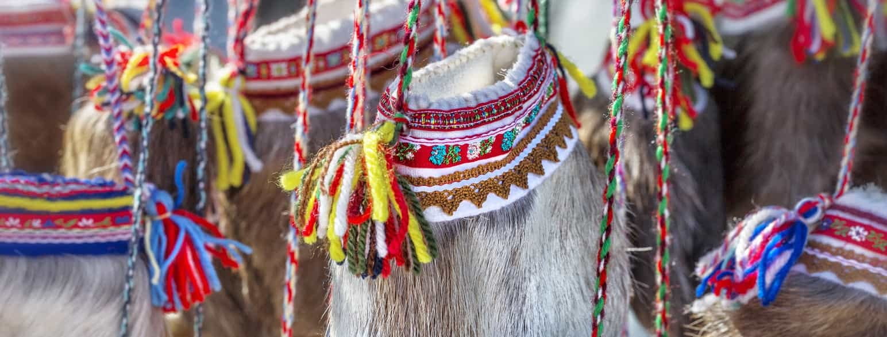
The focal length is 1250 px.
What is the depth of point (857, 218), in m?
0.79
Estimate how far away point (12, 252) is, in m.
0.83
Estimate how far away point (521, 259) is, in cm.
71.6
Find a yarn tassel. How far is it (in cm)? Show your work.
Location: (362, 205)
Edges: (319, 152), (415, 269)
Apparent size = √((415 − 319)² + (269 − 152)²) = 151 px
True size ≈ 8.0 cm
Depth = focal length × true size ÷ apparent size = 1250 × 8.0 ÷ 151 = 66.2 cm
